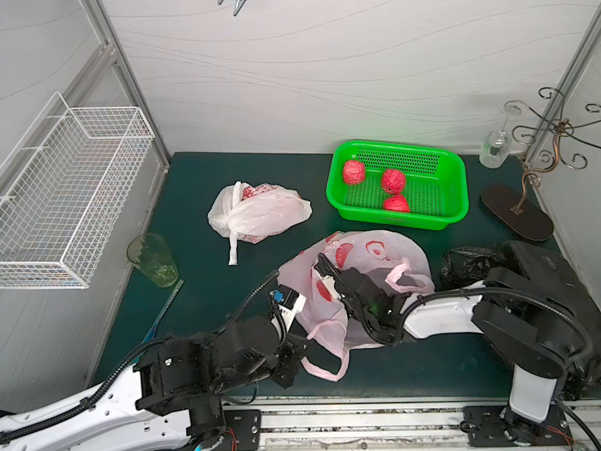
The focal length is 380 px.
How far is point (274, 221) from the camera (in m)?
0.969
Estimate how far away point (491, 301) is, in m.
0.534
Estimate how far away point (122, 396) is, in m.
0.470
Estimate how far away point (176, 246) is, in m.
0.902
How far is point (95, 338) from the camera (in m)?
0.908
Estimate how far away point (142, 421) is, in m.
0.475
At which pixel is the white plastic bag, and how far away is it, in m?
(253, 215), 0.948 m
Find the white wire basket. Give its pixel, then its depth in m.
(82, 165), 0.779 m
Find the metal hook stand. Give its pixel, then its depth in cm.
(563, 131), 85.6 cm
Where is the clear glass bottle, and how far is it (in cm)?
(495, 150), 97.2 cm
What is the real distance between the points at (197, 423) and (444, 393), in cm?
48.9
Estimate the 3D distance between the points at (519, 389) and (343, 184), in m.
0.706
